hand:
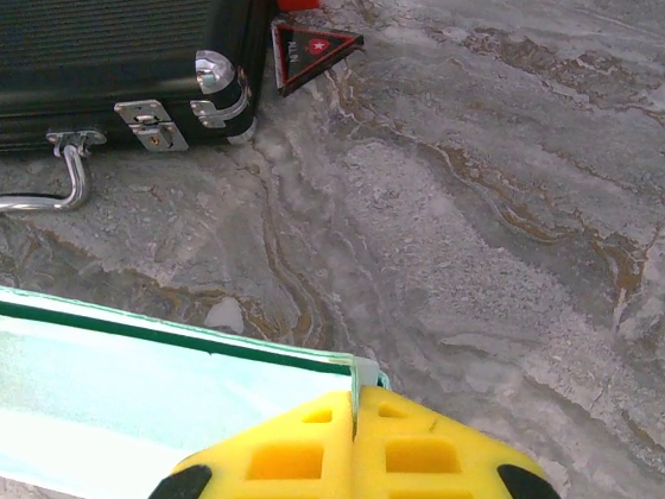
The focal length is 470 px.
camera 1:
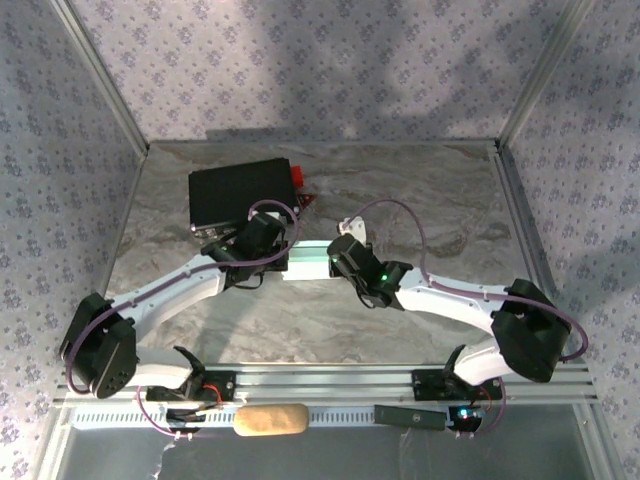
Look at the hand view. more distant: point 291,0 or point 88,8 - point 291,0
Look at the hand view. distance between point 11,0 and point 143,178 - 13 cm
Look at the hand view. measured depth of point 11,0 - 28 cm
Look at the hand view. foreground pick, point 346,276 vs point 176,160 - point 346,276
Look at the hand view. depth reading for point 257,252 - 26 cm
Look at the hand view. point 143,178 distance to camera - 29 cm
